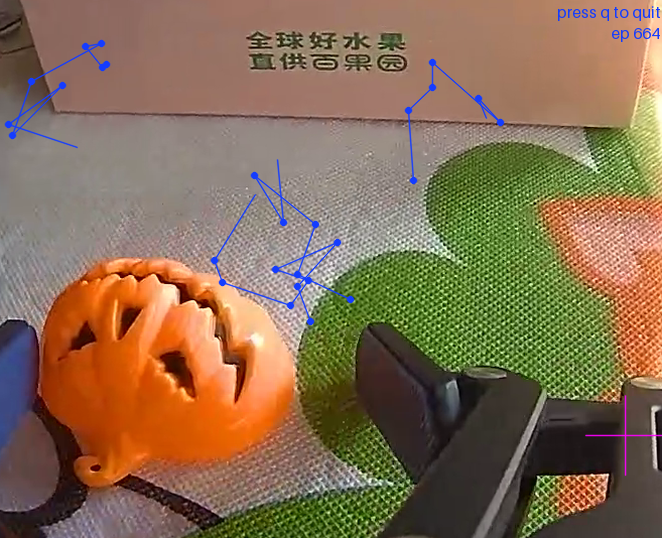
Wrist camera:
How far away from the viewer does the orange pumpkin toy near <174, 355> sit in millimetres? Measured from the camera, the orange pumpkin toy near <174, 355> is 128 millimeters away.
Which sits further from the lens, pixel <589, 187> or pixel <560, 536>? Of pixel <560, 536> and pixel <589, 187>, the one with the larger depth is pixel <589, 187>.
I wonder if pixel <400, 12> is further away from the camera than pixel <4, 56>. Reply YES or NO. NO
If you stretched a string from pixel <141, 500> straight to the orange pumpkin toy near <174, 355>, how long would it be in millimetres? Taking depth into account, pixel <141, 500> and the orange pumpkin toy near <174, 355> are 43 millimeters apart.
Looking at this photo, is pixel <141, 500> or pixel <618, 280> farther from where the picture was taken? Between pixel <618, 280> and pixel <141, 500>, the one that lies farther from the camera is pixel <618, 280>.
